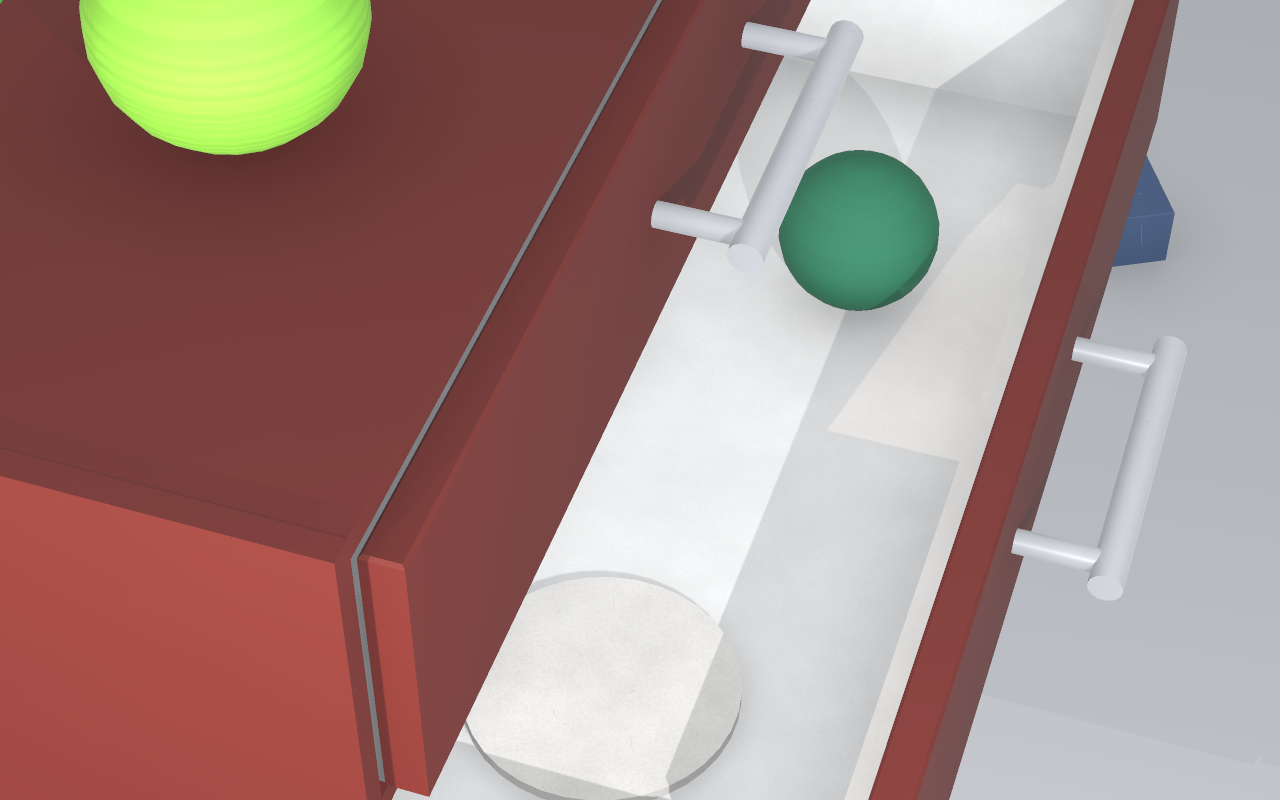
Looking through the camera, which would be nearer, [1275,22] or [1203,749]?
[1203,749]

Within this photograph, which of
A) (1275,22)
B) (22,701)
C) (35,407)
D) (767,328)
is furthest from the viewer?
(1275,22)

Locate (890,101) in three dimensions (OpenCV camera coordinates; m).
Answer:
(0.098, -0.117, 0.996)

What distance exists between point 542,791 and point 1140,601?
0.299m

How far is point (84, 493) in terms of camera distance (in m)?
0.584

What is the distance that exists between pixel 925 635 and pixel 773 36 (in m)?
0.201

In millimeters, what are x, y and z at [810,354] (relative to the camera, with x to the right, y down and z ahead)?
(60, -16, 898)

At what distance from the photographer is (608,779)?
0.765 meters

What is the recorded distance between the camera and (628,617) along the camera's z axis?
809 millimetres

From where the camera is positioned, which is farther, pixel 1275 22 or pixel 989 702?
pixel 1275 22

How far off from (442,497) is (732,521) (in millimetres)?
258

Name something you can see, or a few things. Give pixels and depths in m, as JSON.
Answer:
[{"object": "ball", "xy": [859, 230], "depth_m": 0.873}]

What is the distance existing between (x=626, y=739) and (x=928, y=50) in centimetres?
34.2

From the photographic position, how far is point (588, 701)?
0.786 meters

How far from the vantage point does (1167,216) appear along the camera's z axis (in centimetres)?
107.7

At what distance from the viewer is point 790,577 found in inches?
32.52

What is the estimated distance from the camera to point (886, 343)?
90.2cm

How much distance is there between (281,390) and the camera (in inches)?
23.92
